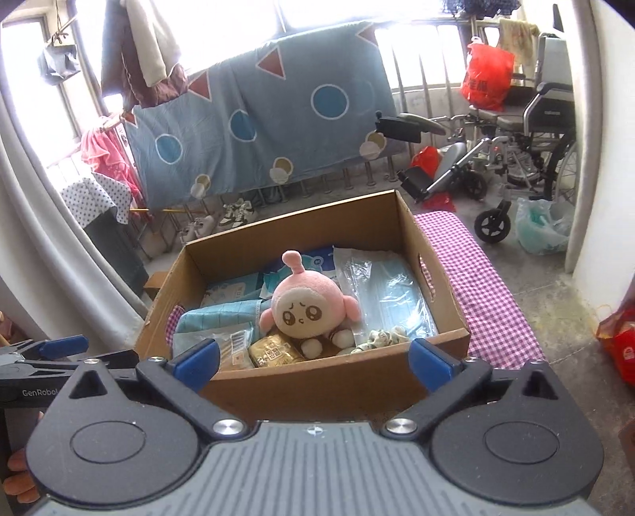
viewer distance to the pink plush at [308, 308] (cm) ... 34.6
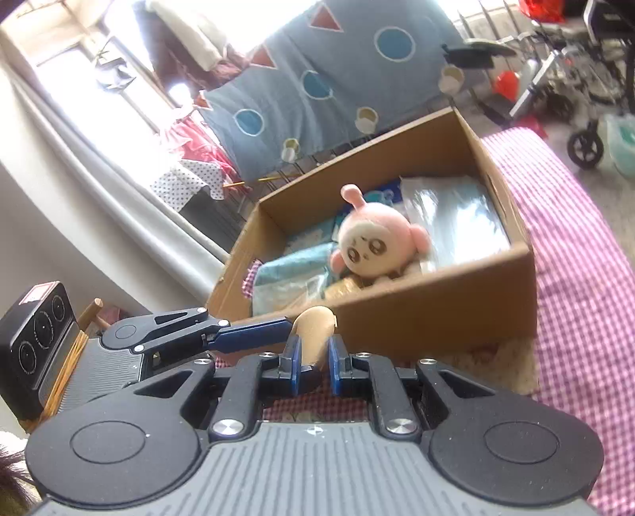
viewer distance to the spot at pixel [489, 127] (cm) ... 121.0
